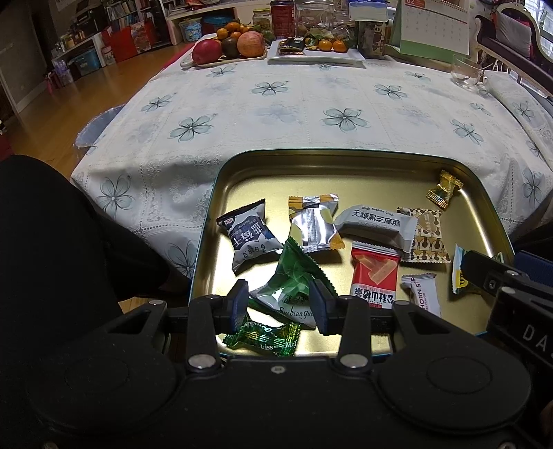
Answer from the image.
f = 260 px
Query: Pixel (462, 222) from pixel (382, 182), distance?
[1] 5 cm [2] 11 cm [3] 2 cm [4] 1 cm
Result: 2
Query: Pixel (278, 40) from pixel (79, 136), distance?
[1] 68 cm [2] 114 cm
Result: 1
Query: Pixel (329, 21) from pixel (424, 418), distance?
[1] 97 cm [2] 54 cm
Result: 1
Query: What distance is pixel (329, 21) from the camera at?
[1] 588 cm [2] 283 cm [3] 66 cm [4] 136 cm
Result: 3
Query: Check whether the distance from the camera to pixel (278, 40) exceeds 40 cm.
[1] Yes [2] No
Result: 1
